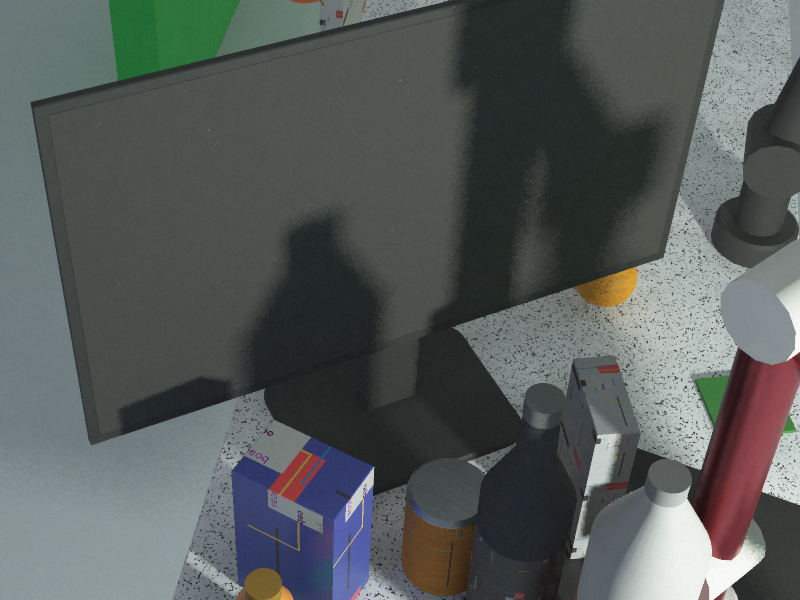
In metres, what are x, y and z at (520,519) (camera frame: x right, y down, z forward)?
(0.092, 0.167, 1.104)

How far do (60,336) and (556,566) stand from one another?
5.451 feet

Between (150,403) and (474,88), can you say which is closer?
(474,88)

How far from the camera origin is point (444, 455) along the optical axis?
138.4cm

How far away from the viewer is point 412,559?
4.144 feet

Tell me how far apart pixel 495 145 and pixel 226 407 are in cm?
139.7

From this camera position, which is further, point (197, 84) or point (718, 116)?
point (718, 116)

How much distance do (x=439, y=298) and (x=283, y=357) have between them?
15.6 cm

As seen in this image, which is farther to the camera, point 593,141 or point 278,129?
point 593,141

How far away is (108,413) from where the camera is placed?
1237mm

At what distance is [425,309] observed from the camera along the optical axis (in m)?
1.337

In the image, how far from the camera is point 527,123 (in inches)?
48.44

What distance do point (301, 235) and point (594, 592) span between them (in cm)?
37.5

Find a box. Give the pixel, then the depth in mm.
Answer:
(303,515), 1154 mm

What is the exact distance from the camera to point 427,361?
4.819ft

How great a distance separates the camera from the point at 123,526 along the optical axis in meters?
2.348

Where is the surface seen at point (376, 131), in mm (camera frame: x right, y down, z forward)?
(-19, -135, 1157)

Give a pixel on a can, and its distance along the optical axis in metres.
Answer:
(440, 525), 1.208 metres

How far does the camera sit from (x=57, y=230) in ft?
3.535
